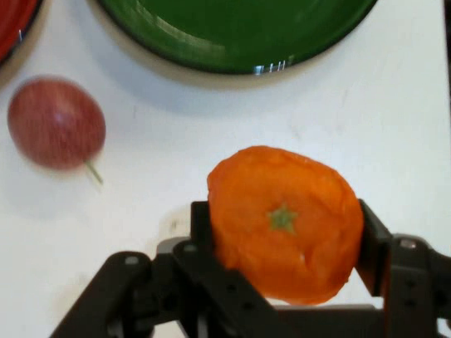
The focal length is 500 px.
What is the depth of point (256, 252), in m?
0.14
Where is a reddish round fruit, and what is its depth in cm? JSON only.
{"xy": [56, 123], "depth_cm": 30.9}
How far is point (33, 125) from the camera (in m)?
0.31
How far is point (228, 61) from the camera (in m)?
0.36
